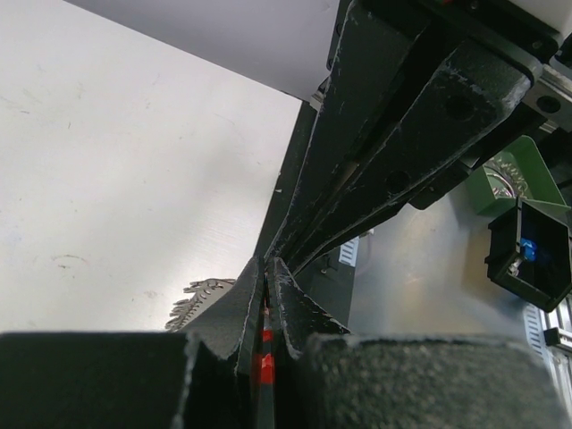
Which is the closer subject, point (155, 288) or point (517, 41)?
point (517, 41)

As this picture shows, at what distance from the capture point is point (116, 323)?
0.477 metres

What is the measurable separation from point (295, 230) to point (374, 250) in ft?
1.761

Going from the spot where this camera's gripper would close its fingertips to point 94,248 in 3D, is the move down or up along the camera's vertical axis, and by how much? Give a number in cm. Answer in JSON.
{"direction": "down", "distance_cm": 2.6}

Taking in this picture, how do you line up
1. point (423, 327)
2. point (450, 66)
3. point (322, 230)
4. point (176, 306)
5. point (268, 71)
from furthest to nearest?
point (268, 71) > point (423, 327) > point (176, 306) > point (322, 230) > point (450, 66)

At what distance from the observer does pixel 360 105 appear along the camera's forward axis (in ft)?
0.423

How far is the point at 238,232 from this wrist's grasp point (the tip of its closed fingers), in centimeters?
45.8

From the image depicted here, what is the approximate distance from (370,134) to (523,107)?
0.050 meters

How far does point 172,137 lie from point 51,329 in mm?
353

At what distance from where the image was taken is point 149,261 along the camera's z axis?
534 millimetres

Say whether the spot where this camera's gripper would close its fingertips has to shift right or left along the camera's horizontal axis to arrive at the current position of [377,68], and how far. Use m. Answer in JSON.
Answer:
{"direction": "right", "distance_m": 0.035}

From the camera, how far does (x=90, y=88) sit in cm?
66.1

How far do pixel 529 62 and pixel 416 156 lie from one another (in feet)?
0.128

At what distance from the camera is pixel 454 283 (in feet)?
2.268

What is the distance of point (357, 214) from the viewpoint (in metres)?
0.151

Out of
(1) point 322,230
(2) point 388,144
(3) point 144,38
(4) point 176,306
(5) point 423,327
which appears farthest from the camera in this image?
(3) point 144,38

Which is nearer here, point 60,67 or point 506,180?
point 60,67

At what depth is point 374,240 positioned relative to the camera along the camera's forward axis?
0.683m

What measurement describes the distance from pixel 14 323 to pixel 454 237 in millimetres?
719

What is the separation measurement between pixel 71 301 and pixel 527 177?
946mm

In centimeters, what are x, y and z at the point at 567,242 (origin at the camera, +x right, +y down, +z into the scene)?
(52.7, 5.3, 73.6)

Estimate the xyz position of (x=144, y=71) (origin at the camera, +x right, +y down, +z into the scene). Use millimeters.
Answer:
(-268, -270, 722)

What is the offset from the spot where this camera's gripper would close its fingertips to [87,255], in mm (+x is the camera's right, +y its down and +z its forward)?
(-262, 35, 362)

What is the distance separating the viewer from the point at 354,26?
0.385ft

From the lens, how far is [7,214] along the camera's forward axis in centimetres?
50.5

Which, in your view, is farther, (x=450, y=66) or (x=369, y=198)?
(x=369, y=198)

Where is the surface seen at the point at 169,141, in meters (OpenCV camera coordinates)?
(-0.199, -0.124, 0.654)
